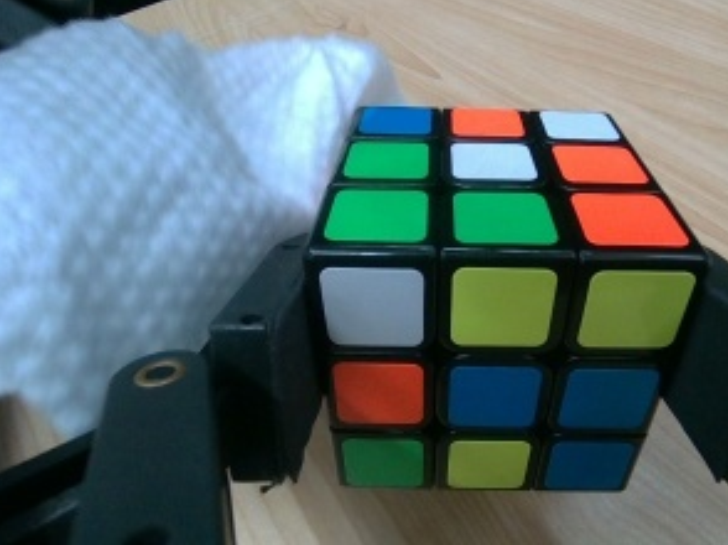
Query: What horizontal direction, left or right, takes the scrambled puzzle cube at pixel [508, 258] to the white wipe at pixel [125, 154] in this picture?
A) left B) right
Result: A)
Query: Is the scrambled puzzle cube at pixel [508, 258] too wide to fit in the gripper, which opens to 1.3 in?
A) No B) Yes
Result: B)
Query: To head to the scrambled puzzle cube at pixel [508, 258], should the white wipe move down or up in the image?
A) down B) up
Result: A)
